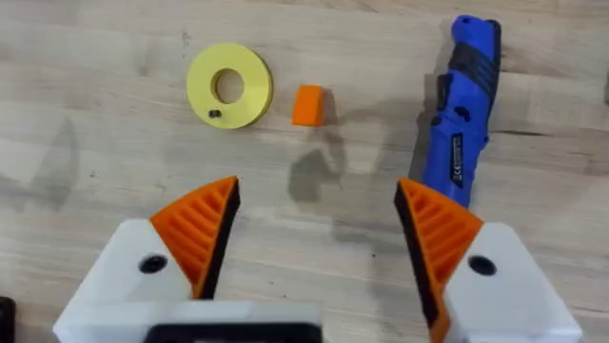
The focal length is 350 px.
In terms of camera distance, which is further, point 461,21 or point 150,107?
point 150,107

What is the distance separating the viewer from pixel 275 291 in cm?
40.0

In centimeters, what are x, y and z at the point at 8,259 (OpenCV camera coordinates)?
(-37.2, 11.6, 43.0)

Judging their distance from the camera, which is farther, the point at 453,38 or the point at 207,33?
the point at 207,33

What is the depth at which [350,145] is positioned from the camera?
0.375 meters

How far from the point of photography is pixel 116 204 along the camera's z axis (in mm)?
408

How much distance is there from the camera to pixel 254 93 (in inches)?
14.31

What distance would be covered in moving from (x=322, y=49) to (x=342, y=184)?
14.6 centimetres

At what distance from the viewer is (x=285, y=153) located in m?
0.383

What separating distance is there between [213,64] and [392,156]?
212 millimetres

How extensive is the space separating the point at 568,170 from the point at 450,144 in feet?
0.458

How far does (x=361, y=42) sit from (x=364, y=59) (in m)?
0.018

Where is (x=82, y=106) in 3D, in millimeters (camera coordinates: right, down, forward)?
(-261, -69, 401)

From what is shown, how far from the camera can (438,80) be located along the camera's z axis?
34.0 centimetres

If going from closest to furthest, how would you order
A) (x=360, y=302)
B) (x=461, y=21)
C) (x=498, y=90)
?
1. (x=461, y=21)
2. (x=498, y=90)
3. (x=360, y=302)

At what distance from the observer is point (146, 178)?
0.402 metres

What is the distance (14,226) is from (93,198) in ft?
0.366

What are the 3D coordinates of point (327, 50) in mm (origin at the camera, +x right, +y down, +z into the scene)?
(20, -122, 368)

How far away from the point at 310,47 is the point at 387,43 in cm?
8.0

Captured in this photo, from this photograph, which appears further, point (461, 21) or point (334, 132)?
point (334, 132)

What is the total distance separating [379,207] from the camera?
1.241ft

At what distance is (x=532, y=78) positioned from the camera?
1.150ft

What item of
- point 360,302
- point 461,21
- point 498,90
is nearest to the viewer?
point 461,21
